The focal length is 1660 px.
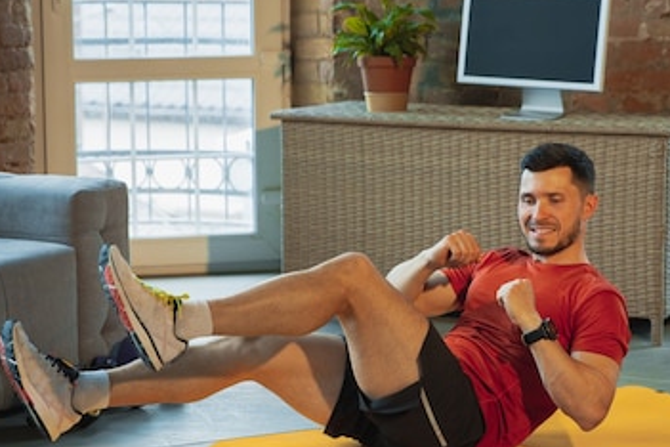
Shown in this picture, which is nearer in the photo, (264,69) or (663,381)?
(663,381)

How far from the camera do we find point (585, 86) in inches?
213

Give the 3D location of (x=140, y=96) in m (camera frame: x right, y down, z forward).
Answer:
(-0.73, -0.48, 6.27)

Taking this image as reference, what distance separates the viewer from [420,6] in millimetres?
6027

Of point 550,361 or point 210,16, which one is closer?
point 550,361

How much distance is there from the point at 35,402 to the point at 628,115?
272 cm

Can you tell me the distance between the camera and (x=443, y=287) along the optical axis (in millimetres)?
3885

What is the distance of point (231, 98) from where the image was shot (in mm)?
6365

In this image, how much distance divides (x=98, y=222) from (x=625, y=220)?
5.61ft

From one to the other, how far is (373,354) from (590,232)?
78.2 inches

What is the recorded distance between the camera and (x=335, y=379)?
3.64 metres

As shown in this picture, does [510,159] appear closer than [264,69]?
Yes

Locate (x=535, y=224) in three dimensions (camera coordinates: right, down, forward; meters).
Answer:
(0.45, 0.00, 3.71)

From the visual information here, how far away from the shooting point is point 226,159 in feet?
21.0

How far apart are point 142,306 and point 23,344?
31 cm

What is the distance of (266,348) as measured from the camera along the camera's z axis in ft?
11.9

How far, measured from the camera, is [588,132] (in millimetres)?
5248

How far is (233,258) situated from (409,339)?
118 inches

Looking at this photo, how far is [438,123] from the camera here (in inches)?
215

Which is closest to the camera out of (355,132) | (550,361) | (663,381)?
(550,361)

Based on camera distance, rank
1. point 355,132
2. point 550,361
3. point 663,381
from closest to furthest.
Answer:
point 550,361
point 663,381
point 355,132

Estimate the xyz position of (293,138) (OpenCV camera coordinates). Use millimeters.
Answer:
(-146, -296, 5797)

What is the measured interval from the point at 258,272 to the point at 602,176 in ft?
5.51
